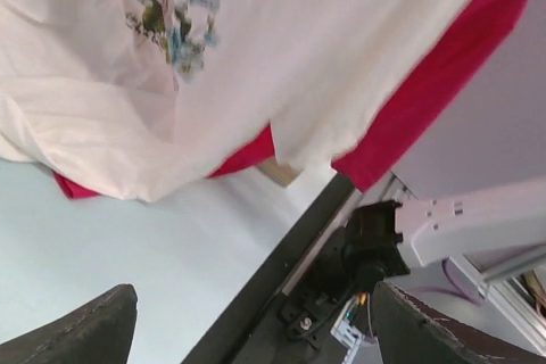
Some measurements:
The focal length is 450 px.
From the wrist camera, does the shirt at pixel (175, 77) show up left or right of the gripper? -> left
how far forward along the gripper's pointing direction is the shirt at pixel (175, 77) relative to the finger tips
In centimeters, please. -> 34.1
